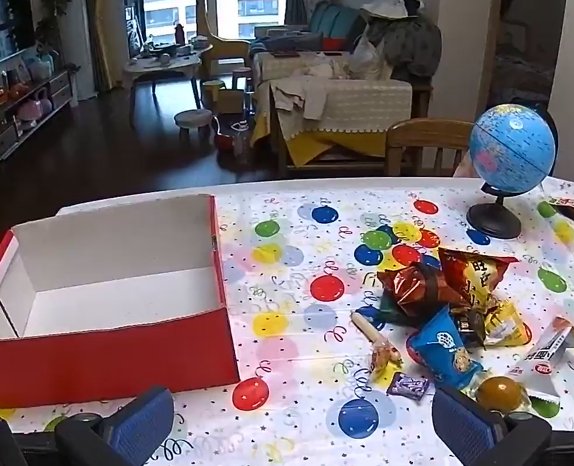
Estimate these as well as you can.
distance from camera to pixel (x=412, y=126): 102.7 cm.
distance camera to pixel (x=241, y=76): 406.7 cm.
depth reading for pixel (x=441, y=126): 103.2 cm.
